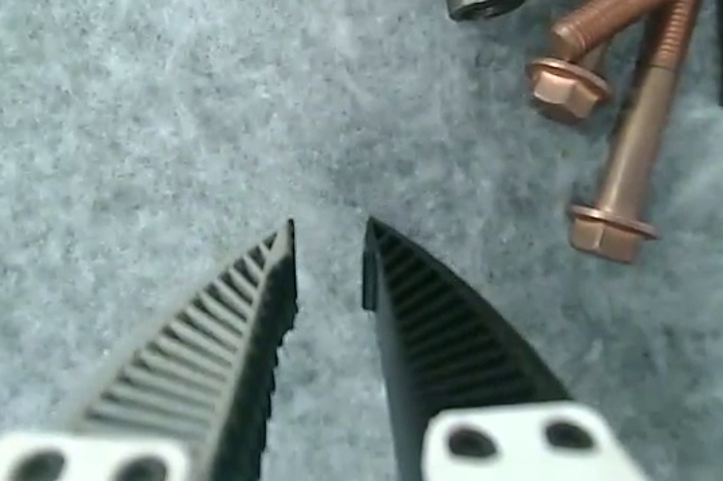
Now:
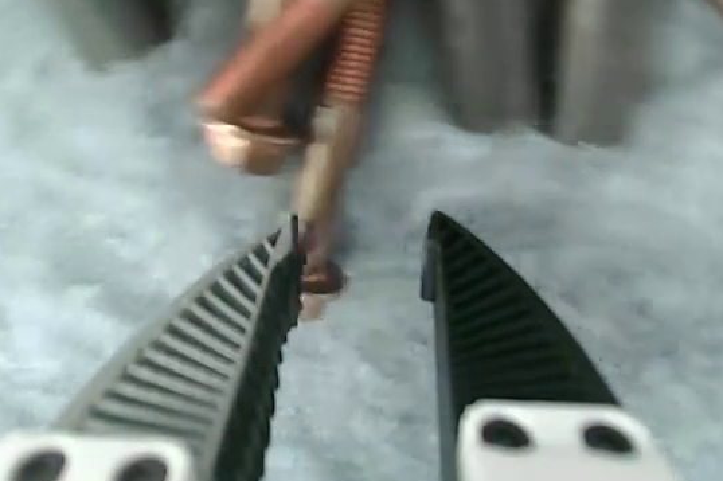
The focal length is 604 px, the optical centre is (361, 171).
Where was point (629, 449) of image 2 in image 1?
on the gripper
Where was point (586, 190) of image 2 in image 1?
out of view
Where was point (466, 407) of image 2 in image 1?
on the gripper
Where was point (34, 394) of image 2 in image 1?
hidden
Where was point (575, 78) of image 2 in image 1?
out of view
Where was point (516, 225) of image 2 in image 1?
out of view
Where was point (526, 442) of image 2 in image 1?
on the gripper
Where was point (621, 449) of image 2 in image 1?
on the gripper
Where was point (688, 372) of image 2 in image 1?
out of view
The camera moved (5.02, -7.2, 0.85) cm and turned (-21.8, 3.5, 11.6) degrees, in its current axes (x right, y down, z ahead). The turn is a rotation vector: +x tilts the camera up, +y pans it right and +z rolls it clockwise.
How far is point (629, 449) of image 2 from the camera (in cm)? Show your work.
Match in image 1: it moves with the camera, so can't triangulate
Estimated depth: about 7.4 cm
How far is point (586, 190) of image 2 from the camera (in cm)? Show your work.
Match in image 1: out of view, so can't triangulate
Estimated depth: about 12.4 cm
